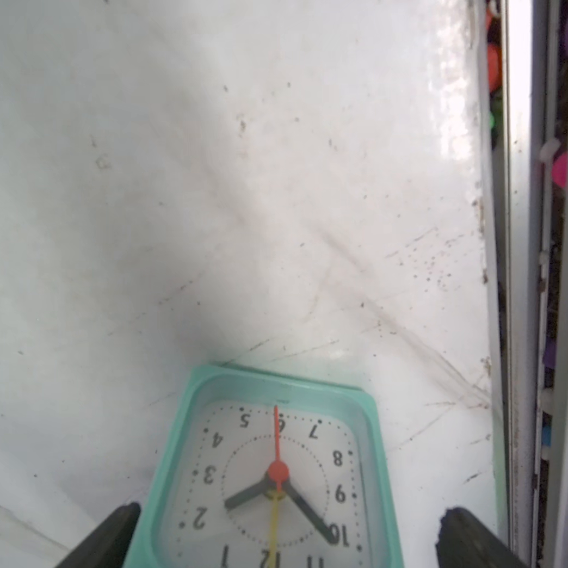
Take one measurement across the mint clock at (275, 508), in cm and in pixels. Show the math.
True size: about 6.0 cm
Opposite edges: (143, 508), (394, 508)
Size in the image = 394 - 143 = 251 px
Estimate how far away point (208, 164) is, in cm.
9.0
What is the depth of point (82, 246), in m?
0.101
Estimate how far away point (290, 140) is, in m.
0.088
